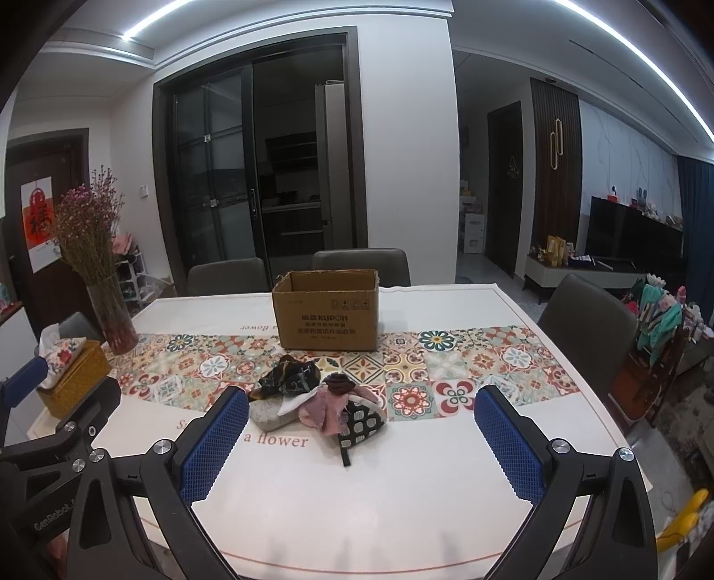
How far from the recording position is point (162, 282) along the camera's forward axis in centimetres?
176.2

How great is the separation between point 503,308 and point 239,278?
0.96 meters

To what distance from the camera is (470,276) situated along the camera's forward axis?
2.99 meters

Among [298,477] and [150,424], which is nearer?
[298,477]

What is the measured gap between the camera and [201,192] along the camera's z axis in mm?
1651

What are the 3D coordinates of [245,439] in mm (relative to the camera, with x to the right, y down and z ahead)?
(-203, 230, 411)

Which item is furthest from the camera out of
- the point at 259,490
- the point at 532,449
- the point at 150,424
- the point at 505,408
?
the point at 150,424

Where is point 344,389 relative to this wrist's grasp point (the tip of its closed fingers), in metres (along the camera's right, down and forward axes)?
(-0.025, 0.083, 0.260)

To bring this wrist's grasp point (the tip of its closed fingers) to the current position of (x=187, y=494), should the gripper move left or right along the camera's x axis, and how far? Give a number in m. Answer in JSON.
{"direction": "left", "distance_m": 0.053}

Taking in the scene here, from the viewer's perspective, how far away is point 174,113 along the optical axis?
1324mm

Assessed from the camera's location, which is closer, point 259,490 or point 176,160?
point 259,490

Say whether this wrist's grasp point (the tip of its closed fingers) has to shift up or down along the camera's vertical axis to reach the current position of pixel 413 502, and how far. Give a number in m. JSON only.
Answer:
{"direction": "down", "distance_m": 0.235}

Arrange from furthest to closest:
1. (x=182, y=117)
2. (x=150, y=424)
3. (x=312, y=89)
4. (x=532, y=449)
(x=312, y=89) > (x=182, y=117) > (x=150, y=424) > (x=532, y=449)

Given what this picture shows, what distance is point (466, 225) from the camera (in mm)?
3530

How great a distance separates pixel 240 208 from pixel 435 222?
4.380 ft

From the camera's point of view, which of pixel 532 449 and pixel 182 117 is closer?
pixel 532 449

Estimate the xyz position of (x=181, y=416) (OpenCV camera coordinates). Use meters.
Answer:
(-0.367, 0.223, 0.442)

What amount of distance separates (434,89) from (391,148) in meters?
0.51

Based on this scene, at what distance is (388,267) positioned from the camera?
1018mm

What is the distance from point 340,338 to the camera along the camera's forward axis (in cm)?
61.8

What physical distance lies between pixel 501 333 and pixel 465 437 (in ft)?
1.19

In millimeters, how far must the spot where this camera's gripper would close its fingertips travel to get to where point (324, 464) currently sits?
325

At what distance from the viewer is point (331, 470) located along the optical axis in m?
0.36

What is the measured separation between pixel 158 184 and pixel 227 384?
74.73 inches

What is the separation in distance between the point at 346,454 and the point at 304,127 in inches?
153.18

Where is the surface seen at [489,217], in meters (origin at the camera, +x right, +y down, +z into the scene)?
(1.777, -1.244, 3.394)

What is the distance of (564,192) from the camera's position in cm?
209.5
